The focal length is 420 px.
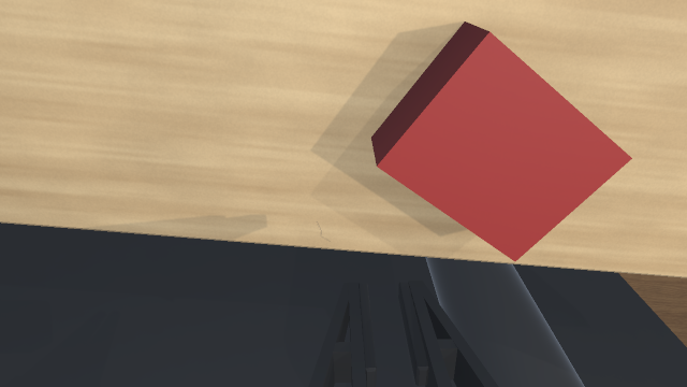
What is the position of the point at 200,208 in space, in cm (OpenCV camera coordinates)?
(-5.4, 0.5, 16.1)

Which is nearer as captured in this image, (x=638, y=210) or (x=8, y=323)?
(x=638, y=210)

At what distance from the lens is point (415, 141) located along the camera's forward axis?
0.123 metres

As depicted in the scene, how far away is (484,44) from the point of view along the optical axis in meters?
0.111

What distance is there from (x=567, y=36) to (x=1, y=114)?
0.615ft

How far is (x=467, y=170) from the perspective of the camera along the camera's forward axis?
0.127 m

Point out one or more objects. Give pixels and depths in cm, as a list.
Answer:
- block (494, 144): 12.4 cm

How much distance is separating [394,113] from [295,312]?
1.640 feet

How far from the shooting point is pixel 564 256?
0.173 metres

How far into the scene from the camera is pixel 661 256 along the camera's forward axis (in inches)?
6.84

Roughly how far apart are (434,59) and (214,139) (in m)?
0.079

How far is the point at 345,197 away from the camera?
159 millimetres

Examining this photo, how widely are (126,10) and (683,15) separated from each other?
17.1 centimetres

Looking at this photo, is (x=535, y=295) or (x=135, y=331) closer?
(x=135, y=331)

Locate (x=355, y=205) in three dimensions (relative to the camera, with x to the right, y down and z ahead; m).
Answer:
(0.005, 0.005, 0.161)

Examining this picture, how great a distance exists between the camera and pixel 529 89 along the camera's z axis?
0.116 meters

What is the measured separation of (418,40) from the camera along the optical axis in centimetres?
13.4

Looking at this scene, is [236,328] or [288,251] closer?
[236,328]
